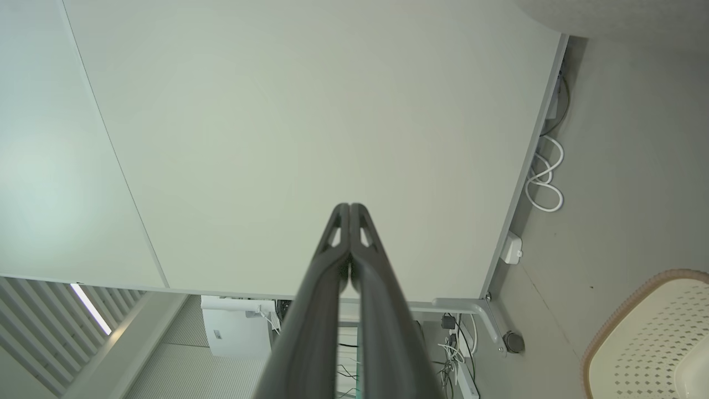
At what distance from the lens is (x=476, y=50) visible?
60.4 centimetres

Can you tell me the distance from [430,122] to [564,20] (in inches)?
14.99

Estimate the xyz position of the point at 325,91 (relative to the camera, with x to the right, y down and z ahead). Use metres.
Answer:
(-0.062, -0.259, 0.661)

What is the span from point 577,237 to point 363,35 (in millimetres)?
686

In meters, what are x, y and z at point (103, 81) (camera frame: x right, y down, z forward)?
(-0.628, -0.297, 0.660)

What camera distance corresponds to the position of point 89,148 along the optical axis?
0.756 m

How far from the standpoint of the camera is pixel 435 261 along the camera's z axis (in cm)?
91.1

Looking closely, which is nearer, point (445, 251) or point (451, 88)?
point (451, 88)

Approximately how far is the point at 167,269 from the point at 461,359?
1378mm

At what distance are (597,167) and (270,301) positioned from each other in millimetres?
1123

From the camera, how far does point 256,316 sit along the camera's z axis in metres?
1.135

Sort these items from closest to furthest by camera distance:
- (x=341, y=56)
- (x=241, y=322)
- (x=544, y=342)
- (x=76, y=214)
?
(x=341, y=56)
(x=544, y=342)
(x=76, y=214)
(x=241, y=322)

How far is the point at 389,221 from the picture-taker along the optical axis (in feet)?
2.758

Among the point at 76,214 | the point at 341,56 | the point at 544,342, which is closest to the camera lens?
the point at 341,56

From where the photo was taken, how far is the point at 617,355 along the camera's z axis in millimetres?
392

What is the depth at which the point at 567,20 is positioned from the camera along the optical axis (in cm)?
30.7

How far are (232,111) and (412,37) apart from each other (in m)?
0.469

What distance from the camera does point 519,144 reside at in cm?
70.5

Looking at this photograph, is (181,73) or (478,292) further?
(478,292)

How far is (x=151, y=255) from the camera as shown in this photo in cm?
95.4

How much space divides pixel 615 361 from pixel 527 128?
520 millimetres

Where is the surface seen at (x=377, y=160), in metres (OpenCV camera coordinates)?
(0.070, -0.102, 0.743)
